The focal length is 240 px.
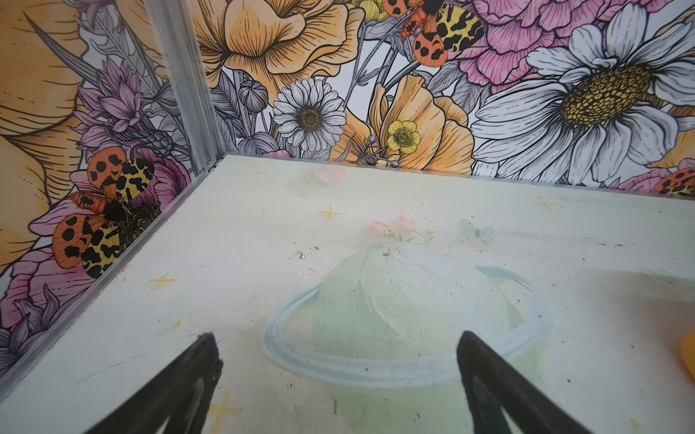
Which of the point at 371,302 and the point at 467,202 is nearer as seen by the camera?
the point at 371,302

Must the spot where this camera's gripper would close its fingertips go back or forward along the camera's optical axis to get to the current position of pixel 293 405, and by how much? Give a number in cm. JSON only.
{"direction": "forward", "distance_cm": 8.1}

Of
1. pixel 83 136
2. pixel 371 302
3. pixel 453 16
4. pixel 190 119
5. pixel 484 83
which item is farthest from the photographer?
pixel 190 119

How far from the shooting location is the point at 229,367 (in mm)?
192

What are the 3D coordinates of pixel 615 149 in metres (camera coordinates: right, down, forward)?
(0.456, -0.093, 0.403)

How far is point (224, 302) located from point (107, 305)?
10.4 centimetres

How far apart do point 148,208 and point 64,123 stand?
0.14m

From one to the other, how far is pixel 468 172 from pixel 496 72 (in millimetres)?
157

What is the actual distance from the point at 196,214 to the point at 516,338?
37.7cm

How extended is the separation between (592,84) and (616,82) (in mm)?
30

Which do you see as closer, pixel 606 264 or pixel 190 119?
pixel 606 264

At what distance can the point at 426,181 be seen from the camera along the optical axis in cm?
40.3

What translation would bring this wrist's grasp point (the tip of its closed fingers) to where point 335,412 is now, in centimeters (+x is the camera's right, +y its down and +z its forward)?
(-0.3, 8.4, 7.9)

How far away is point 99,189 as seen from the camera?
28.6cm

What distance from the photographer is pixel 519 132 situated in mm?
403

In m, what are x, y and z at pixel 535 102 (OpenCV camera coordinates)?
(0.302, -0.156, 0.376)

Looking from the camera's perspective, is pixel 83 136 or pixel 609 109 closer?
pixel 83 136

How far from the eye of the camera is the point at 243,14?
0.35 metres

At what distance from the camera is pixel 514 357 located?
20.6 centimetres

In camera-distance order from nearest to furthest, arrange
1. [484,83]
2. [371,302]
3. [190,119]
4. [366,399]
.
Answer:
[366,399], [371,302], [484,83], [190,119]

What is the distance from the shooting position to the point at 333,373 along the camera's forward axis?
7.53 inches

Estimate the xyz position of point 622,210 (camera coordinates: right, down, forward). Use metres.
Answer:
(0.431, 0.001, 0.371)

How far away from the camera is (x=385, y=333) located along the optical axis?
0.710 ft

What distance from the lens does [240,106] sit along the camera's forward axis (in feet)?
1.42

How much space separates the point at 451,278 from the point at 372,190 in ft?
0.54

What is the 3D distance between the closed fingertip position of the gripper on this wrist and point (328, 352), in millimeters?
124

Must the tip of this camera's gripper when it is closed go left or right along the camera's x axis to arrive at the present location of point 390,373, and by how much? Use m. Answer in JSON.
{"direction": "right", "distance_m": 0.041}
